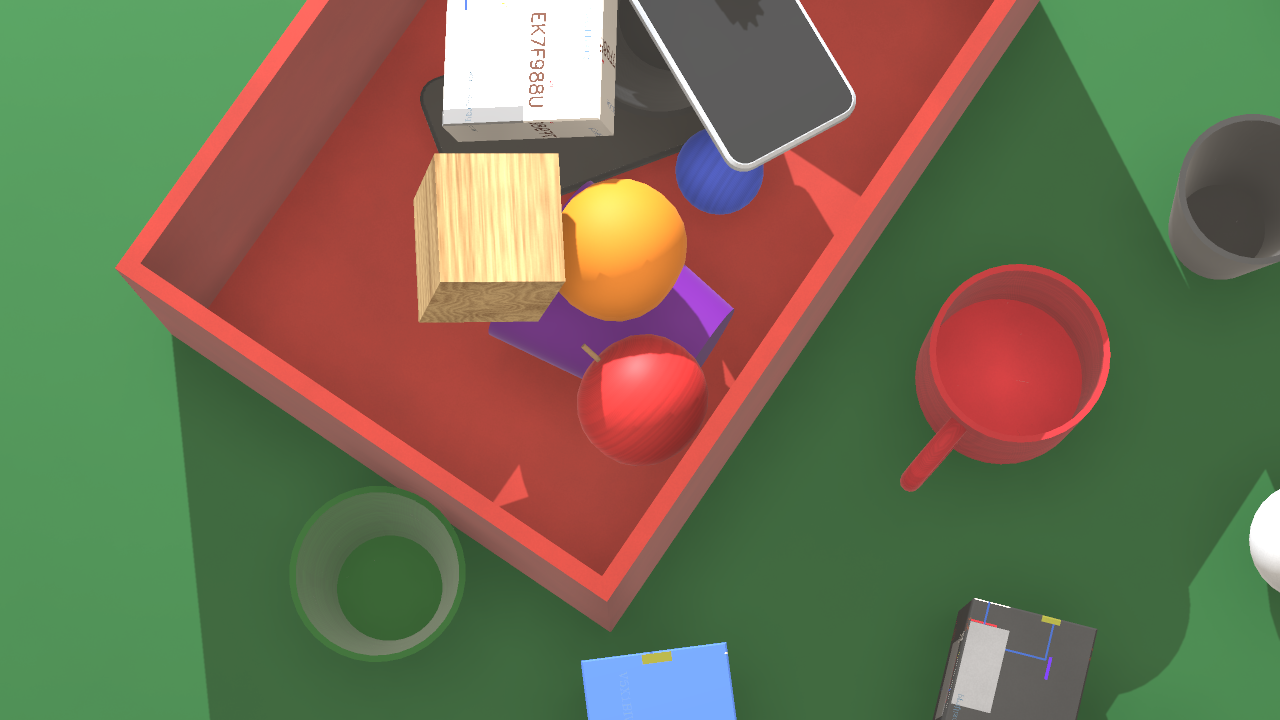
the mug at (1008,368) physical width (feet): 0.3
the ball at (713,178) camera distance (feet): 5.0
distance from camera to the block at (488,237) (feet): 4.6
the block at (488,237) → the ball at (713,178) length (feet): 0.6
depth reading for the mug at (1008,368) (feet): 5.1
